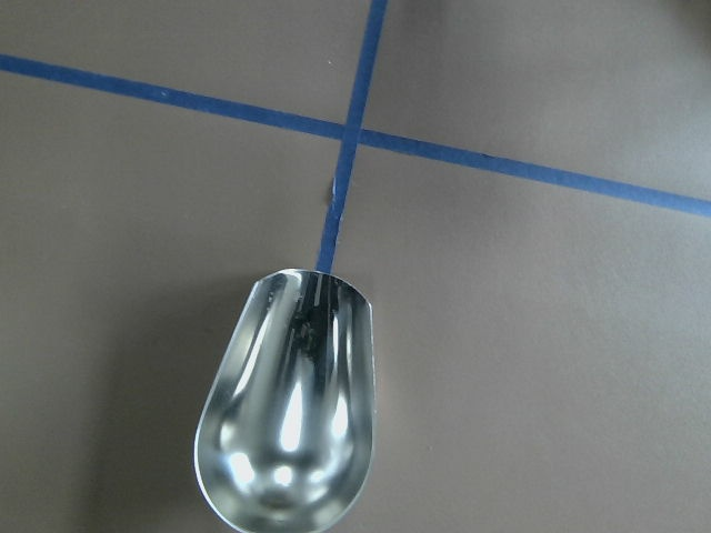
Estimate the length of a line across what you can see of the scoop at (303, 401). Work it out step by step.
Physical span ≈ 9.5 cm
Endpoints: (207, 401), (373, 401)
Span in pixels = 373 - 207 = 166 px
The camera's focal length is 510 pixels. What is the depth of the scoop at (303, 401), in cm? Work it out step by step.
Distance from the camera = focal length · physical span / span in pixels = 510 · 9.5 / 166 = 29.2 cm
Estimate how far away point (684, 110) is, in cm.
34.1
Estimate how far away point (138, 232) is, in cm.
31.9
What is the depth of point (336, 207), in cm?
32.7
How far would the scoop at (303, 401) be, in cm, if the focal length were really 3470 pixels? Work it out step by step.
Distance from the camera = focal length · physical span / span in pixels = 3470 · 9.5 / 166 = 198.6 cm
